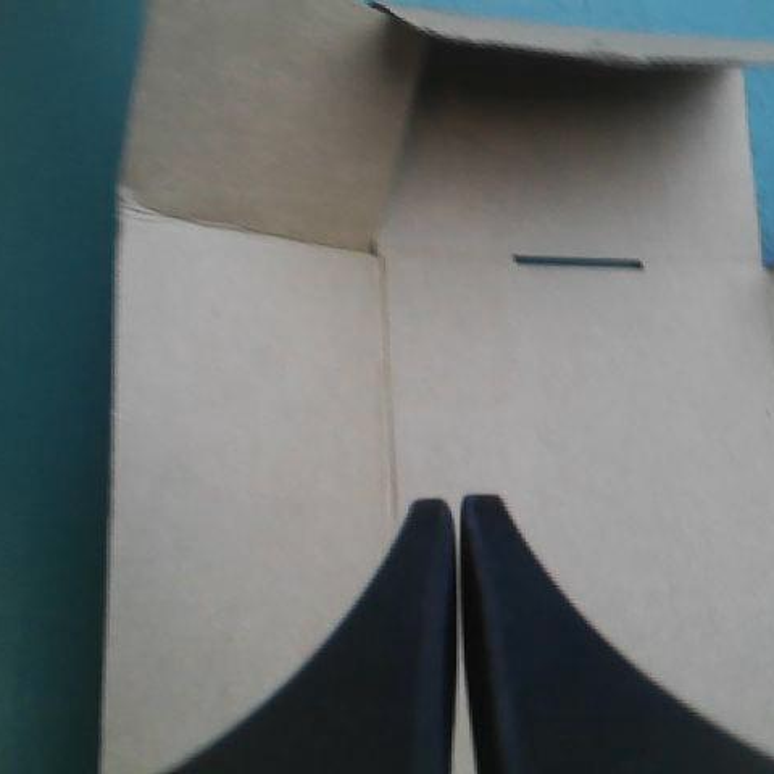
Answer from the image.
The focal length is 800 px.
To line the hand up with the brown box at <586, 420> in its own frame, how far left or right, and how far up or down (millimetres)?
Right: 62 mm; down: 87 mm.

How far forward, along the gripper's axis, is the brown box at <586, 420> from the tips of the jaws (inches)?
8.9 in.

